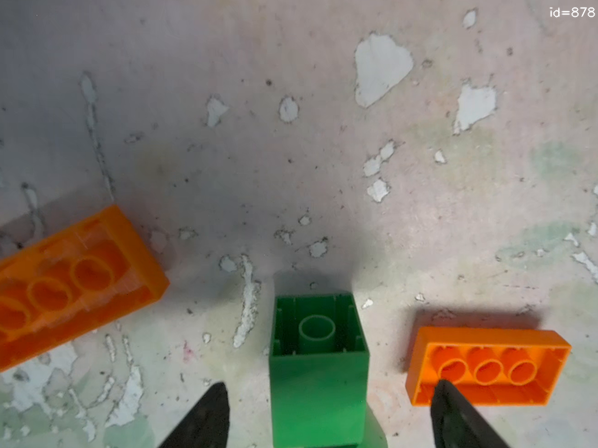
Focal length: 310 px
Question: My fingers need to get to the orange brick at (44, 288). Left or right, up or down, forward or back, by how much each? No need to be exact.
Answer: Left by 9cm; up by 2cm; forward by 2cm

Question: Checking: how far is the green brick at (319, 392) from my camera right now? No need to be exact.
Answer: 10cm

